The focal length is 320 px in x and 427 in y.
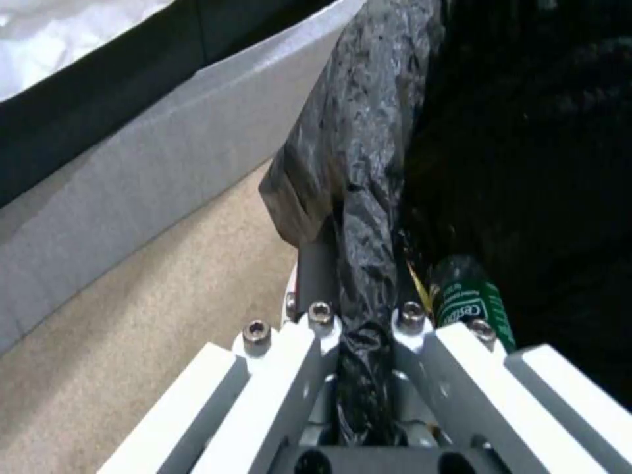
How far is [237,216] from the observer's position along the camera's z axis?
0.614 meters

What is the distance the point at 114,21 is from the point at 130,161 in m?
0.161

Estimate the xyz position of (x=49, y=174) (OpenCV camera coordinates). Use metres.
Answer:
(-0.329, -0.057, 0.388)

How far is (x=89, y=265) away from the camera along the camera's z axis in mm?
496

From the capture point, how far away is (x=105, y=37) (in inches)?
13.75

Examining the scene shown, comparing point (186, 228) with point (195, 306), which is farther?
point (186, 228)

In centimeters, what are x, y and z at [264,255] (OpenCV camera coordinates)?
(-9.3, 2.6, 57.2)

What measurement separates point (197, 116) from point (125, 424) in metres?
0.353

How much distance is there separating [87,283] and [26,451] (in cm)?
18.4

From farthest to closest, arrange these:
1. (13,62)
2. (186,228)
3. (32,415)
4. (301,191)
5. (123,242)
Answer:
(186,228) → (123,242) → (32,415) → (13,62) → (301,191)

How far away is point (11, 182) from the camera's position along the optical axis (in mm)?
355

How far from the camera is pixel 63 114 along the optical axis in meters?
0.365

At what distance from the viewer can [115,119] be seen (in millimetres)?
427

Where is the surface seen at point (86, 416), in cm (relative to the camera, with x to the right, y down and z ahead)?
(-30.7, 18.0, 42.1)

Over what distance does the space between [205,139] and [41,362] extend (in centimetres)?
34.4

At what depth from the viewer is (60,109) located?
360mm

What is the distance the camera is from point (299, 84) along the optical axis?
2.165ft

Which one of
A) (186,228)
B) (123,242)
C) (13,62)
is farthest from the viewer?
(186,228)

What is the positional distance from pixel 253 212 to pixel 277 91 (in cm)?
18.2

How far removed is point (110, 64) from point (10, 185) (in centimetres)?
15.0

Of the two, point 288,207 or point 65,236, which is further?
point 65,236

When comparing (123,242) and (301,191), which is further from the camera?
(123,242)

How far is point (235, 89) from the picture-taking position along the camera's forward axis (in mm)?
546
